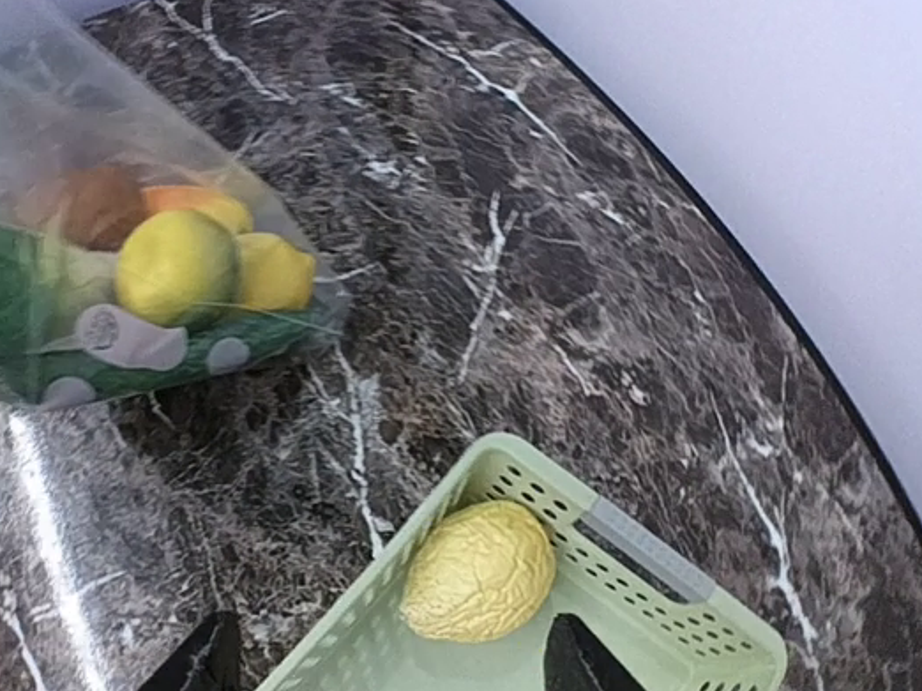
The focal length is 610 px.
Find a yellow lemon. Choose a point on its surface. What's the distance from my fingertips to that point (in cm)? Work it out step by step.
Where the fingertips would meet: at (393, 645), depth ~ 9.4 cm
Yellow lemon: at (276, 271), depth ~ 35.5 cm
Forward = object depth - fingertip depth = 35.5 - 9.4 = 26.1 cm
Right of the fingertips ~ -6.9 cm
Down from the fingertips ~ -9.2 cm
Straight-line distance = sqrt(forward**2 + right**2 + down**2) = sqrt(26.1**2 + (-6.9)**2 + (-9.2)**2) = 28.5 cm
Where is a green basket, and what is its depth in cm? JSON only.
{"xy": [366, 690], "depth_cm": 29.6}
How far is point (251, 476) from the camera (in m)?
0.355
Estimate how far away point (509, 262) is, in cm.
43.9
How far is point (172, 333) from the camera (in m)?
0.296
